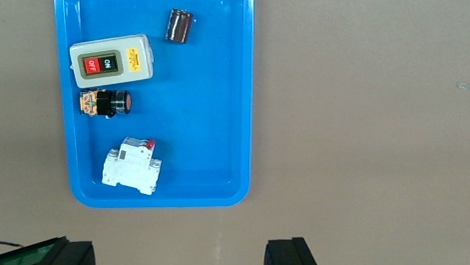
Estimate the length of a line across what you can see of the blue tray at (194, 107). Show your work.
Real size ≈ 26.1 cm
Edges: (62, 90), (251, 90)
Size in pixels = 251 - 62 = 189 px
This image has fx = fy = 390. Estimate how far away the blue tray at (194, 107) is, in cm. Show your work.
Depth = focal length × real size / size in pixels = 390 × 26.1 / 189 = 53.9 cm
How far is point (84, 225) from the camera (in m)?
0.612
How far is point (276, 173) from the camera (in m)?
0.597
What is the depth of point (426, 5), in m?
0.541
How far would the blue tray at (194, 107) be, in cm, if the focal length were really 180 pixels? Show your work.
Depth = focal length × real size / size in pixels = 180 × 26.1 / 189 = 24.9 cm
